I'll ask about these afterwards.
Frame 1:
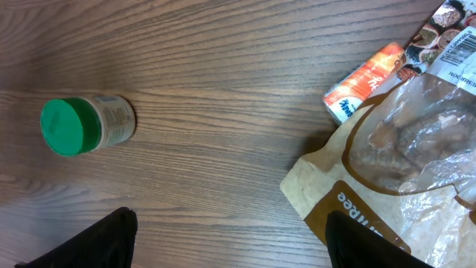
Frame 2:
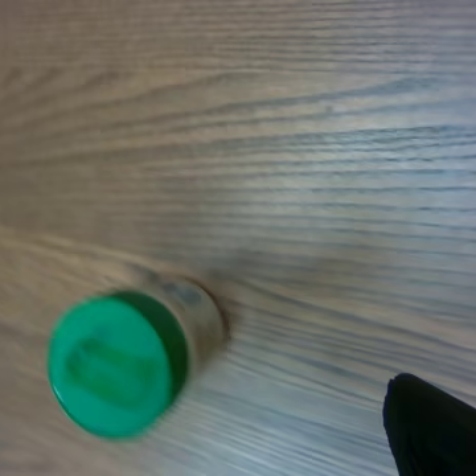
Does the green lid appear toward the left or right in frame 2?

left

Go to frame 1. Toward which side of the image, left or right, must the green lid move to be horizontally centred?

right

